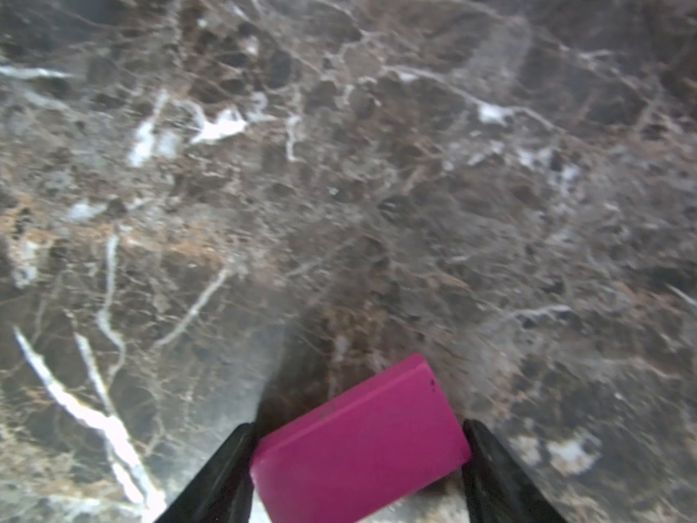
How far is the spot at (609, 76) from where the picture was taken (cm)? From the lens, the spot at (609, 76) is about 10.5 centimetres away.
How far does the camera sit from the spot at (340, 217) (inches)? Seen from the camera, the spot at (340, 217) lies at a depth of 4.1 inches.
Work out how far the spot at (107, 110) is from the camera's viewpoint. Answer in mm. Measured from the camera, the spot at (107, 110) is 112 millimetres away.
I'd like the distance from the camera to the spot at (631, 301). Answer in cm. The estimated depth of the spot at (631, 301) from the camera is 9.8 centimetres.
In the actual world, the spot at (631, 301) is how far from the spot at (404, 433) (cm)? The 3D distance between the spot at (631, 301) and the spot at (404, 433) comes to 8.8 centimetres.
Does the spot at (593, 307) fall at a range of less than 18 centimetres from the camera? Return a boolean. True
